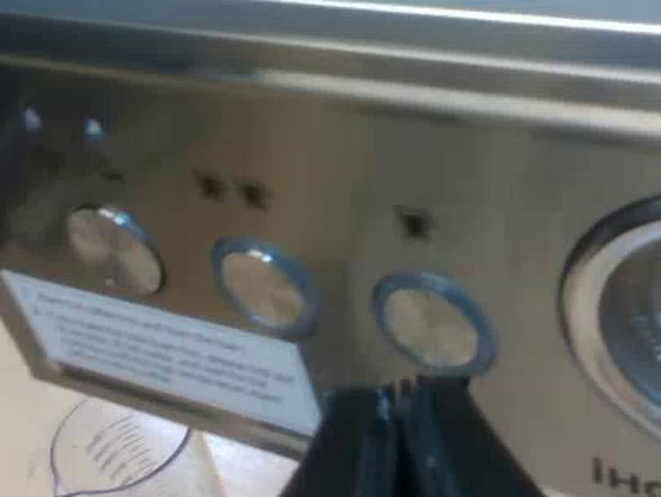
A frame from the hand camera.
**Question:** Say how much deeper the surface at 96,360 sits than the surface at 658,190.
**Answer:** 0.095 m

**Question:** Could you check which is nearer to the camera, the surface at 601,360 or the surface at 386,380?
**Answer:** the surface at 601,360

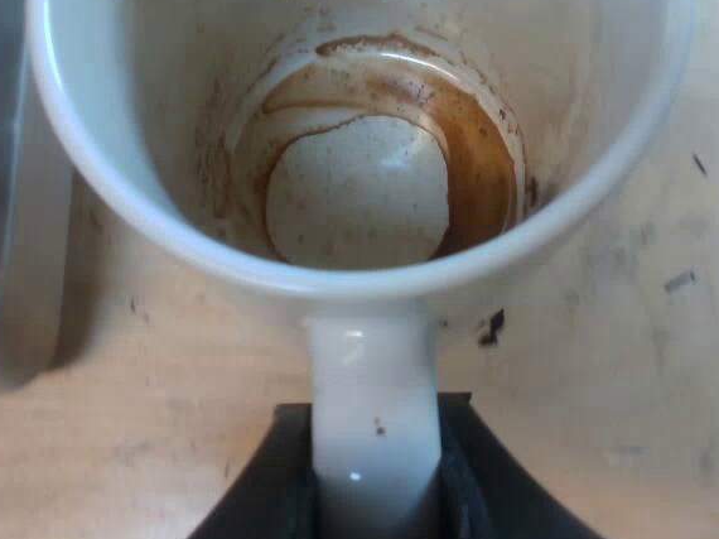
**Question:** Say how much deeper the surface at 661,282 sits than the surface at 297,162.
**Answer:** 0.051 m

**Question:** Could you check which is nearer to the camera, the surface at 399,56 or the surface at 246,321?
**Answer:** the surface at 399,56

